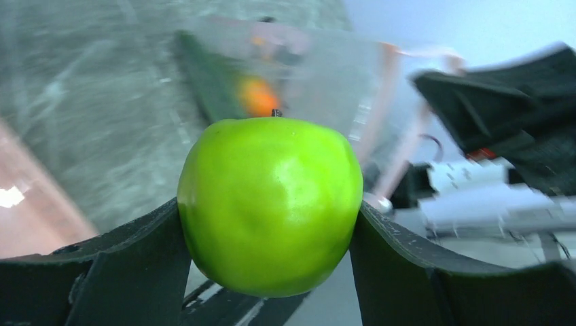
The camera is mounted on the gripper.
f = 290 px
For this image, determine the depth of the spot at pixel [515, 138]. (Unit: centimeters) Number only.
24.3
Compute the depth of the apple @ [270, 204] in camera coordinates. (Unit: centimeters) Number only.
9.6
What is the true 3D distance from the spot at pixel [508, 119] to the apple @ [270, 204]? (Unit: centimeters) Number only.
24.6
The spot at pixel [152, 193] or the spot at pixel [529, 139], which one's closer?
spot at pixel [529, 139]
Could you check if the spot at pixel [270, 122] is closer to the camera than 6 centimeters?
No
